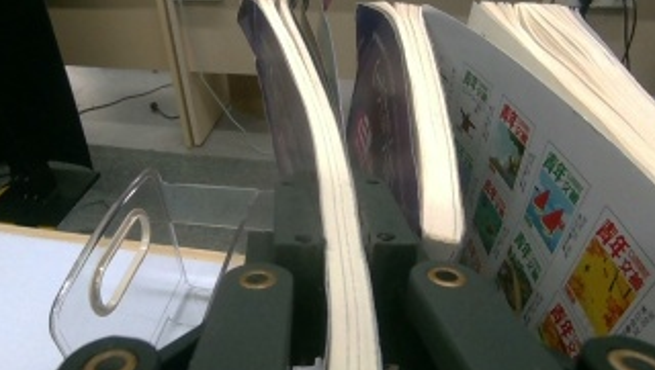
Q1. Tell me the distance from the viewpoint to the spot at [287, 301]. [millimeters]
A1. 65 mm.

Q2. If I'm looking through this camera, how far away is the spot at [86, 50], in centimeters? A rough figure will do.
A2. 157 cm.

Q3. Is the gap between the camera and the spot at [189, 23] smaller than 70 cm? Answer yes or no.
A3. No.

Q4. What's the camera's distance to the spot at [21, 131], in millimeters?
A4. 1319 mm.

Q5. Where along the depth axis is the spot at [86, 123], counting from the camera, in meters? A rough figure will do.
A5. 1.90 m.

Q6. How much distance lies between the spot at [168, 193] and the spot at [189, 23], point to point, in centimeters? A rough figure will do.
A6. 131 cm.

